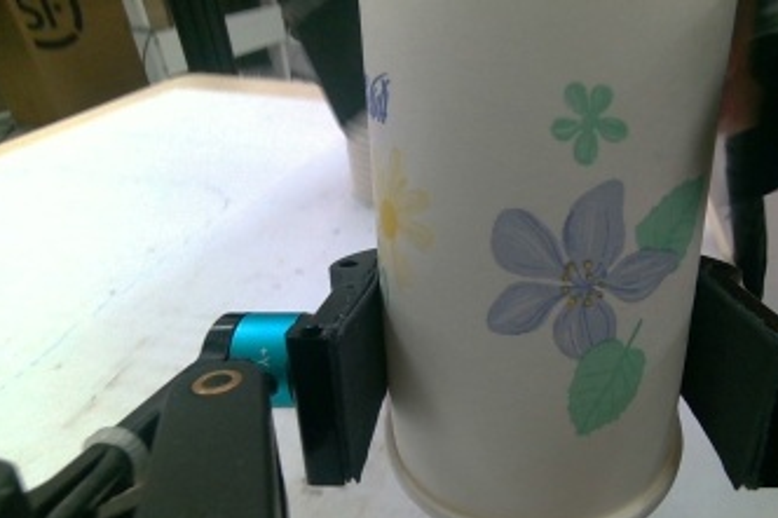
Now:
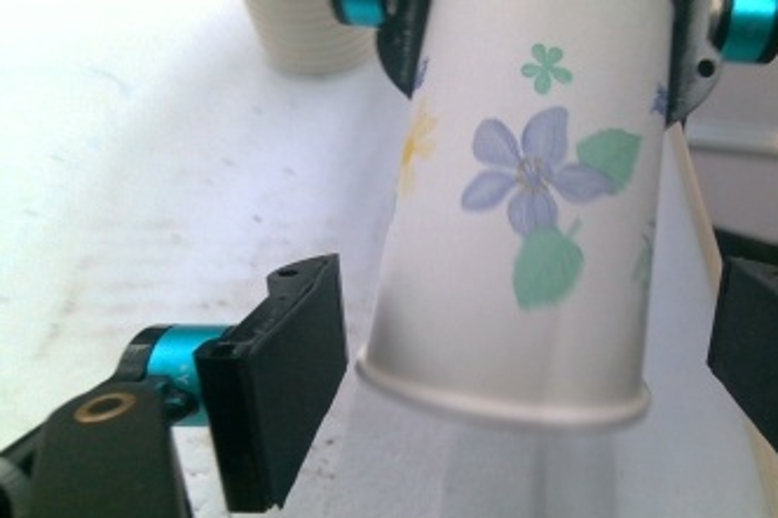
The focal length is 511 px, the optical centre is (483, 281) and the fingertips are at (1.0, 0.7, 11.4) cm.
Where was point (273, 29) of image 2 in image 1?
[366, 166]
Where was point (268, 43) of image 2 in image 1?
[359, 178]
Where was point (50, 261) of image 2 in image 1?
[113, 336]
